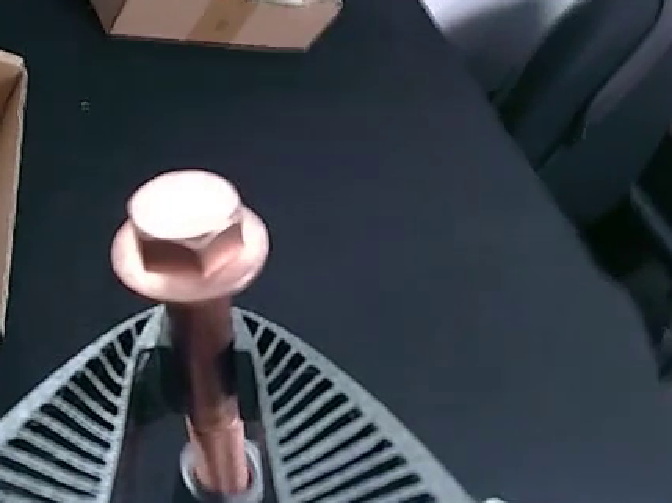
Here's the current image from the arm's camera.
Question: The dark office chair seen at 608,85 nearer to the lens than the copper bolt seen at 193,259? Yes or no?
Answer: No

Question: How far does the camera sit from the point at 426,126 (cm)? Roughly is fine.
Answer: 61 cm

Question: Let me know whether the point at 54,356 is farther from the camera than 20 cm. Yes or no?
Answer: Yes

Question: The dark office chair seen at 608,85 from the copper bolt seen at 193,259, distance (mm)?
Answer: 904 mm

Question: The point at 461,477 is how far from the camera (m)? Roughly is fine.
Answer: 0.43 m

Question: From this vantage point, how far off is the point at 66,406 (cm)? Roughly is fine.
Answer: 10 cm

